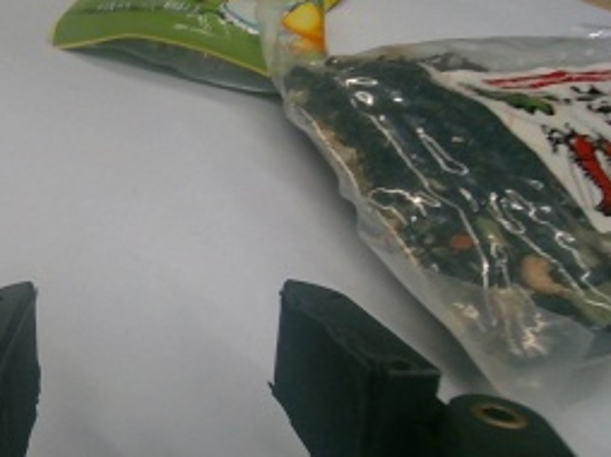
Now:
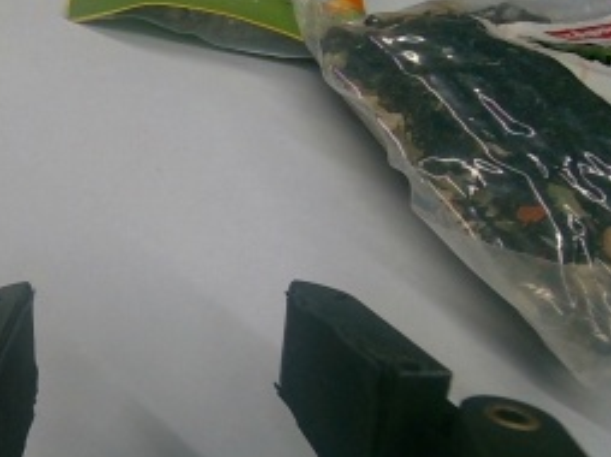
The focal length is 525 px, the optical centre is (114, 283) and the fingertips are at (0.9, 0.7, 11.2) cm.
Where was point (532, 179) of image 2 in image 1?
[464, 211]
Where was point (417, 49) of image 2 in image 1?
[370, 90]
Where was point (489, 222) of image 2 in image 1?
[427, 248]
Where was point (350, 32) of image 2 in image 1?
[311, 72]
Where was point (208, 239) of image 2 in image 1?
[182, 254]
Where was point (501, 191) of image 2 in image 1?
[437, 221]
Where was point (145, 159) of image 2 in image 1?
[123, 180]
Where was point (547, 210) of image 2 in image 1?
[475, 239]
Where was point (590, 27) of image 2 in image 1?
[521, 78]
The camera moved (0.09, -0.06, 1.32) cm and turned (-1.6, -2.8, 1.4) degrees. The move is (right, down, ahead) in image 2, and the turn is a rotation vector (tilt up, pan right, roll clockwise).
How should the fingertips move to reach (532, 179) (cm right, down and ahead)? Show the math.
Same point in image 1: (464, 211)
Lens distortion: small
Without the rotation = (464, 211) rotated by (1.6, 2.8, -1.4) degrees = (502, 184)
Parallax in x = 502 - 532 = -30 px
Pixels from centre = 502 - 114 = 388 px
Depth = (focal length * move right - pixels from centre * move ahead) / parallax = (525 * 0.09 - 388 * 1.32) / (-30) = (47.25 - 512.16) / (-30) = -464.91 / (-30) = 15.5 cm
Right of the camera ~ 12.5 cm
Down from the camera ~ -3.1 cm
From the fingertips = (right, down, depth) - fingertips = (12.5, -3.1, 15.5) - (0.9, 0.7, 11.2) = (11.6, -3.8, 4.3) cm
Between the fingers? no
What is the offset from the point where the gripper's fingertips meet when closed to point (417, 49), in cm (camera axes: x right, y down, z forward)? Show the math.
Same point in image 1: (370, 90)
Lens distortion: small
Without the rotation = (370, 90) rotated by (1.6, 2.8, -1.4) degrees = (400, 61)
Parallax in x = 400 - 417 = -17 px
Pixels from centre = 400 - 114 = 286 px
Depth = (focal length * move right - pixels from centre * move ahead) / parallax = (525 * 0.09 - 286 * 1.32) / (-17) = (47.25 - 377.52) / (-17) = -330.27 / (-17) = 19.4 cm
Right of the camera ~ 11.3 cm
Down from the camera ~ -8.8 cm
From the fingertips = (right, down, depth) - fingertips = (11.3, -8.8, 19.4) - (0.9, 0.7, 11.2) = (10.4, -9.5, 8.2) cm
Between the fingers? no
